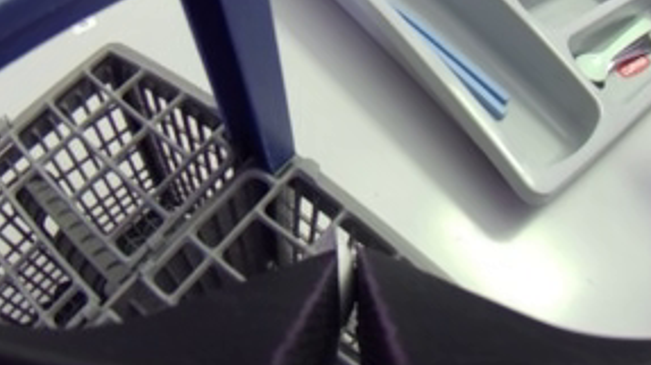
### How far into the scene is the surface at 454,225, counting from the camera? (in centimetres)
27.3 centimeters

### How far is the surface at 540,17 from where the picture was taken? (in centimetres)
34.7 centimeters

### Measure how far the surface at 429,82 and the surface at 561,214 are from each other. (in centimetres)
11.0 centimeters

